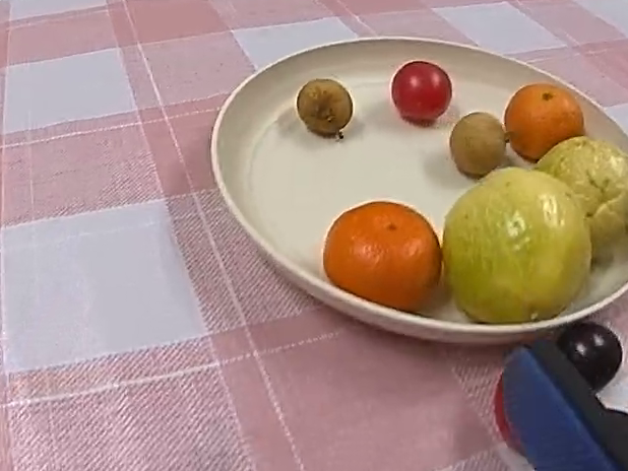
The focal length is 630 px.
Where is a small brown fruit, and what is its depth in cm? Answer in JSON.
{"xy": [475, 138], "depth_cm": 26.2}
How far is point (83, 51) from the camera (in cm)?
38.1
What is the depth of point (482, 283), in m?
0.181
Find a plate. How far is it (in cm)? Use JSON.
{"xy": [284, 179], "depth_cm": 27.2}
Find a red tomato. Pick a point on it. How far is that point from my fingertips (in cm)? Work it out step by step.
Where the fingertips would meet: pixel (241, 320), depth ~ 13.1 cm
Red tomato: pixel (419, 87), depth ~ 29.4 cm
Forward = object depth - fingertip depth = 29.4 - 13.1 = 16.3 cm
Right of the fingertips ~ 8.6 cm
Down from the fingertips ~ -6.9 cm
Distance = sqrt(forward**2 + right**2 + down**2) = sqrt(16.3**2 + 8.6**2 + (-6.9)**2) = 19.7 cm
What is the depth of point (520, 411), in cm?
10.1
